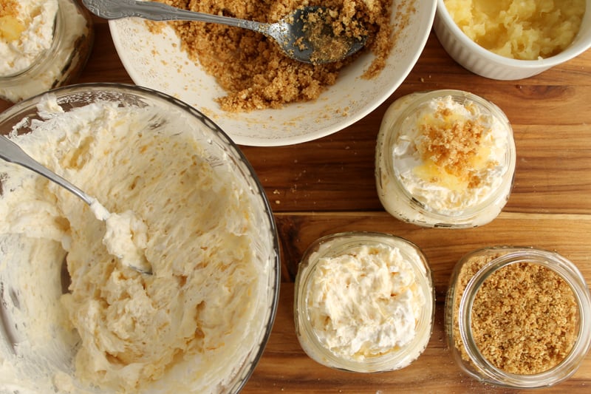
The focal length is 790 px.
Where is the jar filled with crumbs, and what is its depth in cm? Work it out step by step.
Position in the image: (445, 160)
Edge pixels: (377, 148), (514, 171)
Size in pixels = sqrt((514 - 377)^2 + (171 - 148)^2) = 139 px
True size ≈ 8.4 cm
Distance from the camera = focal length * true size / size in pixels = 790 * 8.4 / 139 = 47.7 cm
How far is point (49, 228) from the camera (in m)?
0.50
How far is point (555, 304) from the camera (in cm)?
49.5
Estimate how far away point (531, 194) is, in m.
0.52
